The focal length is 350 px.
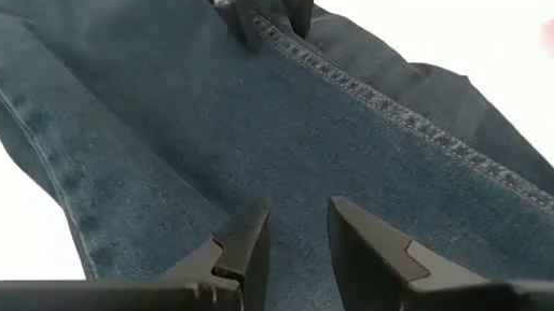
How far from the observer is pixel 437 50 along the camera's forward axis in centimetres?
32.8

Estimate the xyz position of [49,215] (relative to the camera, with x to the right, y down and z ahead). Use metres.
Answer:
(-0.151, 0.040, 0.224)

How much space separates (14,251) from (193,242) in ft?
0.415

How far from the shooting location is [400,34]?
340 mm

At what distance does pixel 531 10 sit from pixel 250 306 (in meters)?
0.439

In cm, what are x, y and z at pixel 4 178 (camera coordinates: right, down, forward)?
(-19.5, 1.6, 24.0)

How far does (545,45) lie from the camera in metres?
0.333

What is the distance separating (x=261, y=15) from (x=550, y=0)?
1.079 feet

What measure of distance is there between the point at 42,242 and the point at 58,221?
1.6cm

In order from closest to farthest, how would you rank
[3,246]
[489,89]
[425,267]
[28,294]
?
[28,294] < [425,267] < [3,246] < [489,89]

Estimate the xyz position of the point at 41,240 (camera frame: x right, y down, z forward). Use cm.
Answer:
(-15.0, 5.4, 21.5)

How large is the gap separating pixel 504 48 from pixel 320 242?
0.910 ft

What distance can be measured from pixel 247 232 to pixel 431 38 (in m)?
0.329

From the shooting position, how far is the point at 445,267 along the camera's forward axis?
0.064 metres

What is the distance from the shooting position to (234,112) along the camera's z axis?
0.744 ft

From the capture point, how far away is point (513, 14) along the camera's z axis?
36.2 centimetres

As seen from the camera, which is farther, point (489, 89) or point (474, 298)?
point (489, 89)

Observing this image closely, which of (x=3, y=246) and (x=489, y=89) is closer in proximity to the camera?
(x=3, y=246)

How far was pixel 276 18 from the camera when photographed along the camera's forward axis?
0.260m

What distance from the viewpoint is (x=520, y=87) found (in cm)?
30.1

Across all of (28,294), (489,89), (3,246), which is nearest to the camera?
(28,294)

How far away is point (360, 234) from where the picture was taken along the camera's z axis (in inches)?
3.06

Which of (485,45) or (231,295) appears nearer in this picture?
(231,295)
